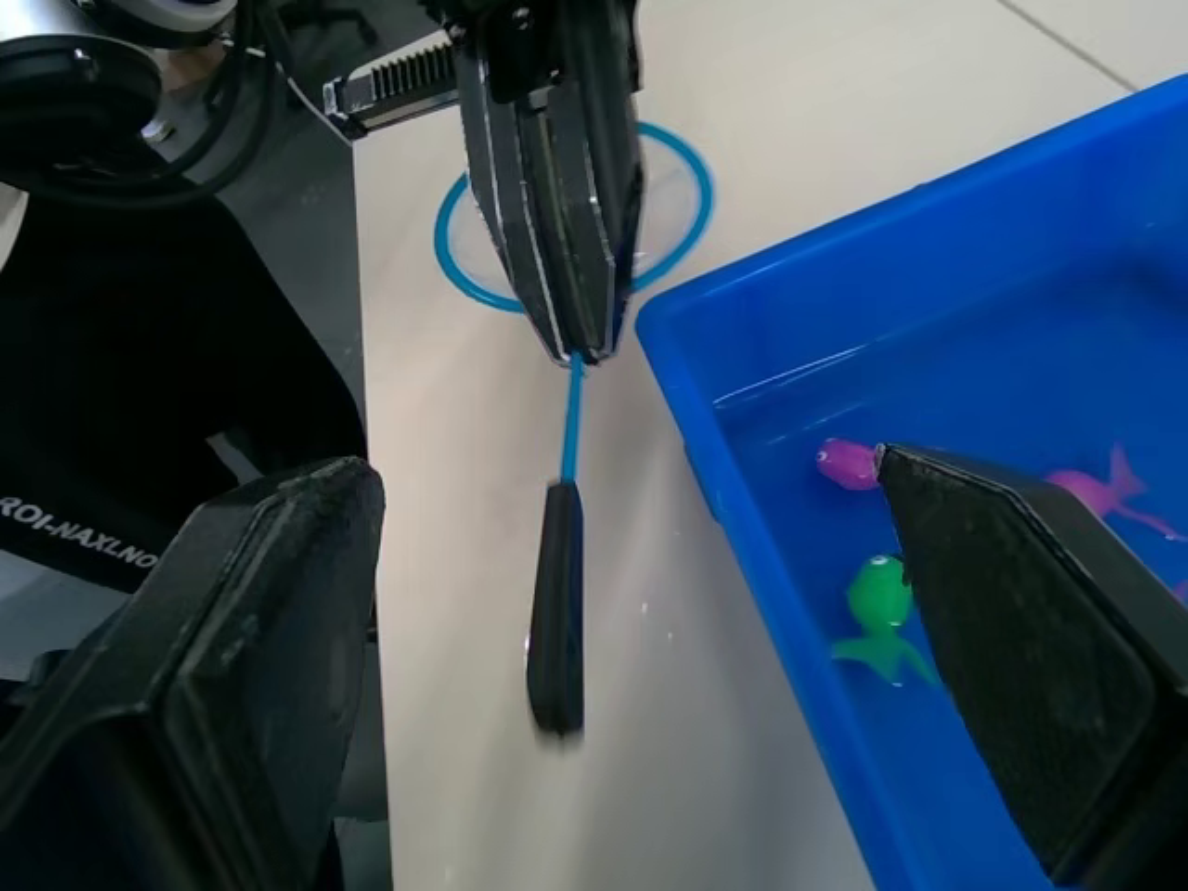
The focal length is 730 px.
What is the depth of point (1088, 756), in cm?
6.1
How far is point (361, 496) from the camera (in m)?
0.088
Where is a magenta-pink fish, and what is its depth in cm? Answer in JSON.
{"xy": [847, 463], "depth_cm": 24.8}
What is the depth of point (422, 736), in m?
0.276
